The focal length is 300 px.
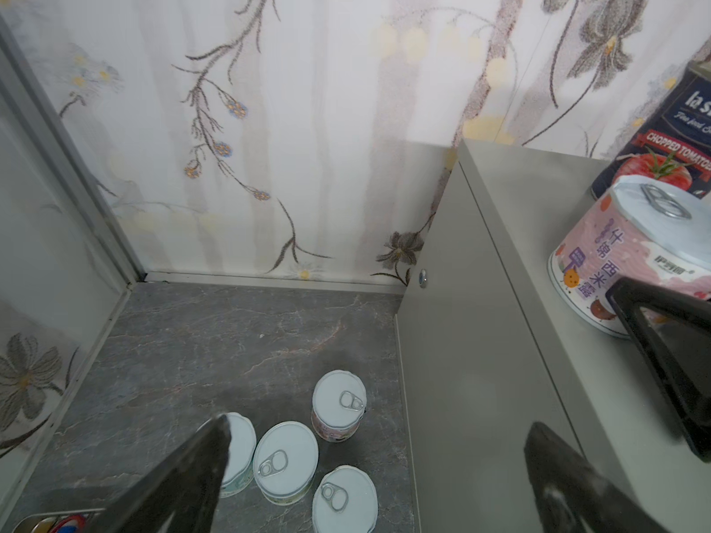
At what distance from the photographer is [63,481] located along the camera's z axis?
38.2cm

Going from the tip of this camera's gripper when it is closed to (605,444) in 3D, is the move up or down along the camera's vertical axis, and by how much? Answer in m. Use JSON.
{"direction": "down", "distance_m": 0.030}

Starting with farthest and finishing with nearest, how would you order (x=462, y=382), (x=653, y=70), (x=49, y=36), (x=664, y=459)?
(x=653, y=70), (x=49, y=36), (x=462, y=382), (x=664, y=459)

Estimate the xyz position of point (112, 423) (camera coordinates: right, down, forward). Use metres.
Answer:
(-0.321, 0.196, 0.424)

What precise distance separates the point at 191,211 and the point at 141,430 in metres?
0.305

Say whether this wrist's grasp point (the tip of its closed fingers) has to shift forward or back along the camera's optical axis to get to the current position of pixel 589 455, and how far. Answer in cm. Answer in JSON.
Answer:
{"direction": "forward", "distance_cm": 4.9}

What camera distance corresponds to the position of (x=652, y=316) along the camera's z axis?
14.6cm

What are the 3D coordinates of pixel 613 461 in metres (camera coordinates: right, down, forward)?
(0.120, 0.085, 0.131)

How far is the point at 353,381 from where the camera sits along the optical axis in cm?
43.1

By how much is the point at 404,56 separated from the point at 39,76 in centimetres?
42.7

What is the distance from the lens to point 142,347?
0.491 m

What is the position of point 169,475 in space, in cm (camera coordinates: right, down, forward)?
(-4.3, 4.6, 7.4)

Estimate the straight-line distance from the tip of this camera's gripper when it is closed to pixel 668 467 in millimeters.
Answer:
147

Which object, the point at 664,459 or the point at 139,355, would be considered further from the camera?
the point at 139,355

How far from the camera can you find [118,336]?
0.498 metres

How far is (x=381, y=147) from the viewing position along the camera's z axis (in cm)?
44.7

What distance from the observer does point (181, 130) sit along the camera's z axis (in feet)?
1.377

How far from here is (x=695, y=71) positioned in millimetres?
198

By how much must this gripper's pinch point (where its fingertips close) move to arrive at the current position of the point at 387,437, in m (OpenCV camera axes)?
(0.044, 0.189, 0.351)

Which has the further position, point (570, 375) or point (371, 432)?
point (371, 432)

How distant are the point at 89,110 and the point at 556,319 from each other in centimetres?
55.1

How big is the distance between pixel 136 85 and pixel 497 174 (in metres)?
0.432

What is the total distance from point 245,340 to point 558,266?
1.545 feet

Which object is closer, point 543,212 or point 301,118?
point 543,212

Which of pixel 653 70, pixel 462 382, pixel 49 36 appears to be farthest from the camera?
pixel 653 70

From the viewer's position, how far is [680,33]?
346 mm

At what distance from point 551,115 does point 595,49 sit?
82mm
